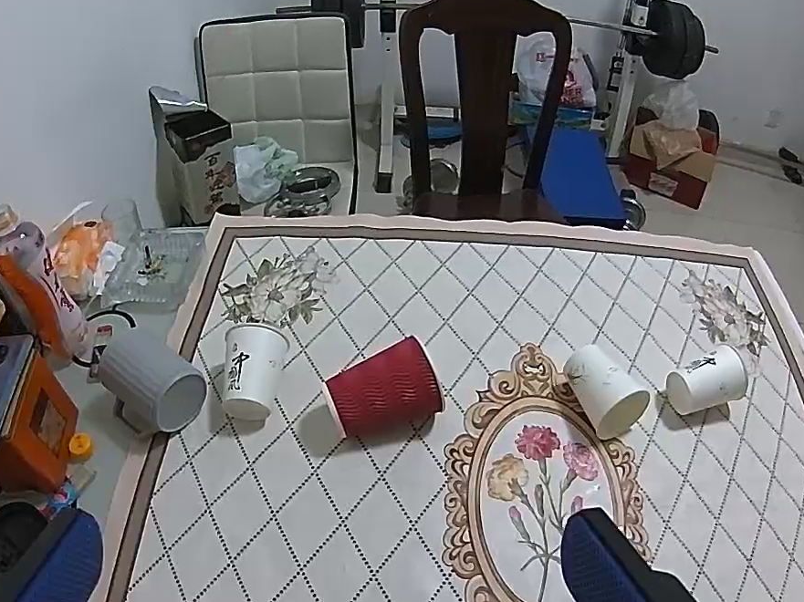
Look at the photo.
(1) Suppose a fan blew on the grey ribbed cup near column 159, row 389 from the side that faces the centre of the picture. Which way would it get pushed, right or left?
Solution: Left
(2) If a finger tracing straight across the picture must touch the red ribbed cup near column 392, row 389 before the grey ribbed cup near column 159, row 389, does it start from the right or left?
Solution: Right
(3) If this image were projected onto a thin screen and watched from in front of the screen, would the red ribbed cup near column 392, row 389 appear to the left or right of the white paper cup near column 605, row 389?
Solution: Left
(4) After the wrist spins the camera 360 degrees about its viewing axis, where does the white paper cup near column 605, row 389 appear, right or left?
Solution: Right
